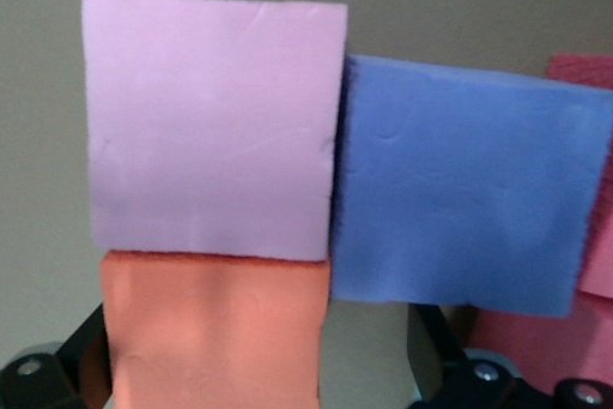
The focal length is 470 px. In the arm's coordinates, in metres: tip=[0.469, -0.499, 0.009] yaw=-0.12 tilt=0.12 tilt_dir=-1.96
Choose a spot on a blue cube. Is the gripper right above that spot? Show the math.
Blue cube: pixel (468, 180)
Where the gripper would land: (273, 318)
Gap right in the image ≈ 0.052 m
Gap up in the image ≈ 0.063 m
Image right, in the arm's axes = (cos(yaw), sin(yaw)) = (cos(-0.12), sin(-0.12)) = (0.993, -0.120)
Image up, in the arm's axes = (-sin(yaw), cos(yaw)) = (0.120, 0.993)
Move = gap right × image right + gap up × image up = 0.052 × (0.993, -0.120) + 0.063 × (0.120, 0.993) = (0.059, 0.056) m
New position = tip + move = (0.469, -0.499) + (0.059, 0.056) = (0.528, -0.443) m
Distance to move = √(0.059² + 0.056²) = 0.081 m
Lined up (within 0.02 m)? 0.081 ≥ 0.02, so no
